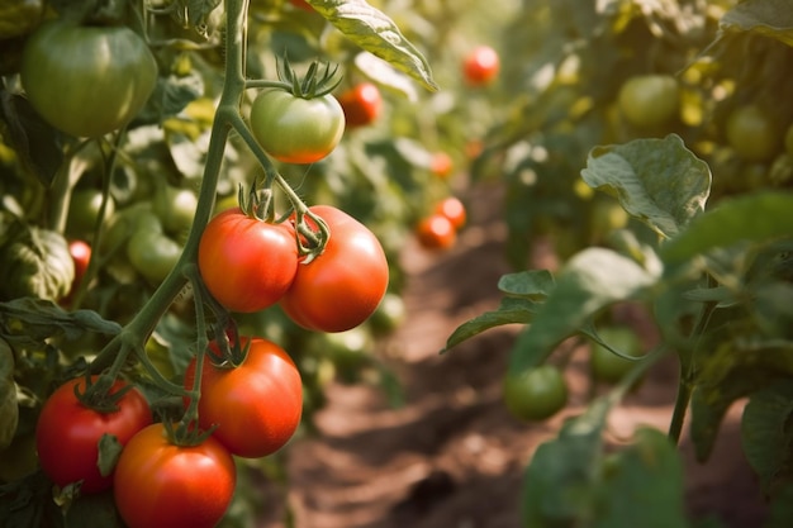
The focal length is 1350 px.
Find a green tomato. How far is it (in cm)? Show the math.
Location: (86, 76)
Endpoints: (20, 67), (153, 85)
Apparent size = √((153 - 20)² + (85 - 67)²) = 134 px
Real size ≈ 7.5 cm
Distance from the camera = focal length × real size / apparent size = 1350 × 7.5 / 134 = 75.6 cm
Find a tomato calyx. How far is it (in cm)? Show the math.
Location: (309, 80)
Endpoints: (278, 75), (340, 81)
Apparent size = √((340 - 278)² + (81 - 75)²) = 62 px
Real size ≈ 3.6 cm
Distance from the camera = focal length × real size / apparent size = 1350 × 3.6 / 62 = 78.4 cm
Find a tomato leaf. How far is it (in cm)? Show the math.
Location: (579, 301)
Endpoints: (509, 365), (628, 258)
Apparent size = √((628 - 509)² + (365 - 258)²) = 160 px
Real size ≈ 7.3 cm
Distance from the camera = focal length × real size / apparent size = 1350 × 7.3 / 160 = 61.6 cm
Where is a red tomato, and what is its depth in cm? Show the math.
Location: (338, 277)
Endpoints: (316, 329), (362, 224)
Apparent size = √((362 - 316)² + (329 - 224)²) = 115 px
Real size ≈ 6.6 cm
Distance from the camera = focal length × real size / apparent size = 1350 × 6.6 / 115 = 77.5 cm
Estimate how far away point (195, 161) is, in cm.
100.7
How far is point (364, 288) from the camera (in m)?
0.774
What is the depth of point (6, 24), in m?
0.799
